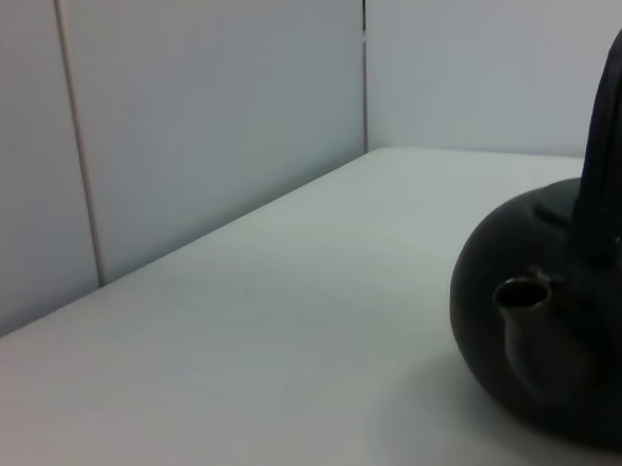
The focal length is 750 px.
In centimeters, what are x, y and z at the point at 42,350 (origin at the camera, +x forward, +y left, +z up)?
(39.5, 14.3, -6.3)

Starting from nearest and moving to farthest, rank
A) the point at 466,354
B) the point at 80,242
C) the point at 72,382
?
the point at 466,354, the point at 72,382, the point at 80,242

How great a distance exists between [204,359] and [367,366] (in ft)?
0.271

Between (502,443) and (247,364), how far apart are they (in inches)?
5.06

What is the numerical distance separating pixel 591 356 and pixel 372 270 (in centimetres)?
23.5

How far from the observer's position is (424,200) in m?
0.617

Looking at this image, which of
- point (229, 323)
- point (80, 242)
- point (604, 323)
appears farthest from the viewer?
point (80, 242)

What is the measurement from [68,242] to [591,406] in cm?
31.1

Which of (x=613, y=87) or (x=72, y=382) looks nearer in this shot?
(x=613, y=87)

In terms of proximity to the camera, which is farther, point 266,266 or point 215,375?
point 266,266

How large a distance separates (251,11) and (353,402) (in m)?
0.357

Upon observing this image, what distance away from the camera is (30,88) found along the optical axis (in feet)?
1.349

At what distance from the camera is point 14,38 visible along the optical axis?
15.70 inches

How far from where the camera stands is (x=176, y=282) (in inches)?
18.79

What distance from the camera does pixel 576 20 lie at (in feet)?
2.213

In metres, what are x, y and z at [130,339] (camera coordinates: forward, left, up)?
(0.403, 0.098, -0.058)

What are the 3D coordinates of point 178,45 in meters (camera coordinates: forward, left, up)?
(0.515, 0.090, 0.128)

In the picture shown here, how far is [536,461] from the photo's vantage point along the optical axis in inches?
11.38

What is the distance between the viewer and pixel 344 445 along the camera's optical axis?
30.3cm

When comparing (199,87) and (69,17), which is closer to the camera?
(69,17)

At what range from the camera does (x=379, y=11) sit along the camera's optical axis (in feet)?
2.455

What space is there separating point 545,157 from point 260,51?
296mm

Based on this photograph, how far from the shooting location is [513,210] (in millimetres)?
313
